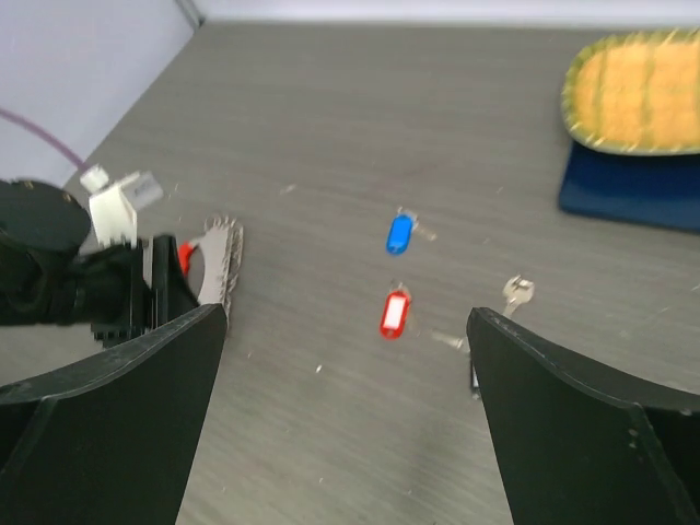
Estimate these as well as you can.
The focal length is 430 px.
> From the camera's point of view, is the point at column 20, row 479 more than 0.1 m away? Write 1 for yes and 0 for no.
0
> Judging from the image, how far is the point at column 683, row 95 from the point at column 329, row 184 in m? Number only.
0.374
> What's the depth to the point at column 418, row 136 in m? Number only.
0.514
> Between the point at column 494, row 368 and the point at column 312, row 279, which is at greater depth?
point at column 312, row 279
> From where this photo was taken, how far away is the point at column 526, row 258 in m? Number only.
0.398
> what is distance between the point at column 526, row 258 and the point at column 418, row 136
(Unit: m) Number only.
0.206
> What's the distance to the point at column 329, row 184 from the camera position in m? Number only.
0.520
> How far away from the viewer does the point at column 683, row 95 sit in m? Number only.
0.418
